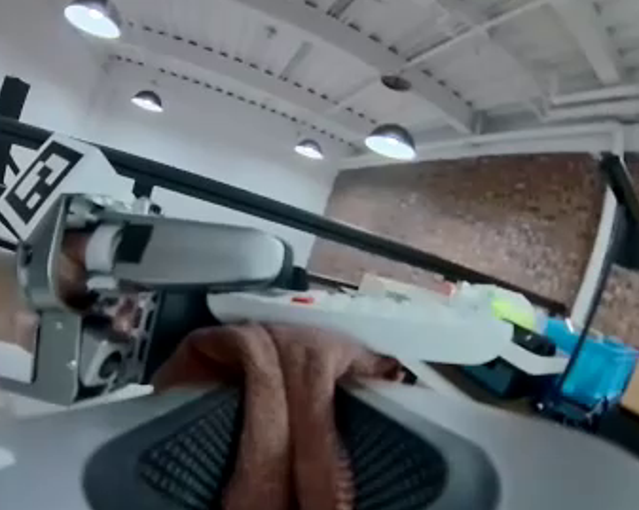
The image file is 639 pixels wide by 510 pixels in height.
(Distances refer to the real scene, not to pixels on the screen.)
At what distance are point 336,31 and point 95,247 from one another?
327.3 centimetres

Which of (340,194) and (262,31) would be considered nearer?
(262,31)

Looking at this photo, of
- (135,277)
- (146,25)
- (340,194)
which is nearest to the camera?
(135,277)

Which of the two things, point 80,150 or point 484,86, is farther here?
point 484,86

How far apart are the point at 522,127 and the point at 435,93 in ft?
3.56

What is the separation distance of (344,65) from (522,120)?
7.487 feet

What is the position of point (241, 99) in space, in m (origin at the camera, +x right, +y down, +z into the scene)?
(-1.547, -3.163, 5.173)

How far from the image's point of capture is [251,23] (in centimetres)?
275.6

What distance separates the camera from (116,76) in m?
4.24

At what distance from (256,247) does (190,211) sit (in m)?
5.77

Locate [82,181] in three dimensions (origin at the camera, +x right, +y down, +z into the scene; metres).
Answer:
(-0.128, -0.039, 0.122)

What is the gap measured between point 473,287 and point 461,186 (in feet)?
10.38

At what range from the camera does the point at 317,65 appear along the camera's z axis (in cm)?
342.9

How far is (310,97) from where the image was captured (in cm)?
435.9

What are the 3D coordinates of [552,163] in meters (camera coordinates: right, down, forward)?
(2.345, -0.867, 2.363)

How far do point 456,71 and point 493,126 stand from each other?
941mm

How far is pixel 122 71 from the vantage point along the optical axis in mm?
4249

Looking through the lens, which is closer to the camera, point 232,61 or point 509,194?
point 509,194

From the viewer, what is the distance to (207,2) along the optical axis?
243.6 cm

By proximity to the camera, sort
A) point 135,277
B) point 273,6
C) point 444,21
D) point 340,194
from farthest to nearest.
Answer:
point 340,194
point 273,6
point 444,21
point 135,277

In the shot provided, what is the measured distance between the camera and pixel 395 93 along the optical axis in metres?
3.56

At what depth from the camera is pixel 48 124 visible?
3311 millimetres

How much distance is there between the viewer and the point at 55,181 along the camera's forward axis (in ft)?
0.38
